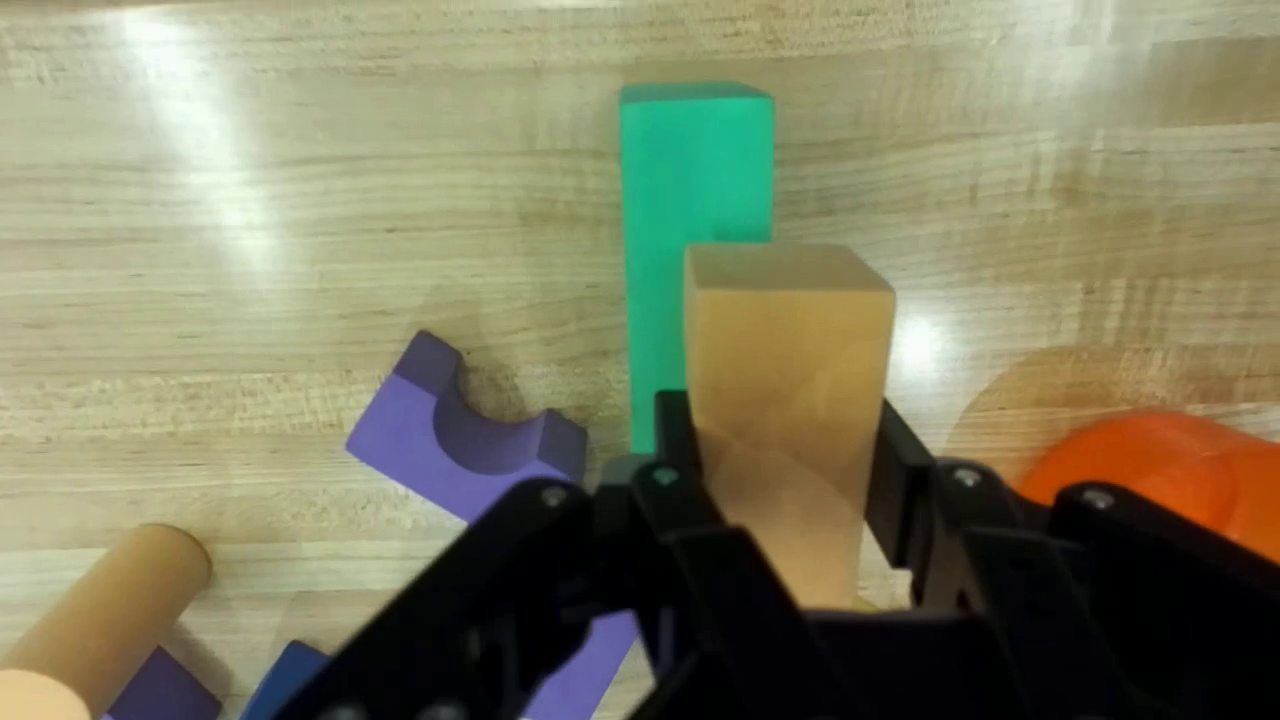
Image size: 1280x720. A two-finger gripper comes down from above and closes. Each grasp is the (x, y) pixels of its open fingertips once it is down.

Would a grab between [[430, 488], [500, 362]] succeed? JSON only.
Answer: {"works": true}

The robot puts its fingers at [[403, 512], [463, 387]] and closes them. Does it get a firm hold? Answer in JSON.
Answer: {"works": false, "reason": "finger_hits_object"}

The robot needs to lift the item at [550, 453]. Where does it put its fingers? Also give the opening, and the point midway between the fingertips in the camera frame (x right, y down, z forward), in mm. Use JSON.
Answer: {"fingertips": [[332, 420], [498, 347]], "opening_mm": 71, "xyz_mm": [-84, 9, 271]}

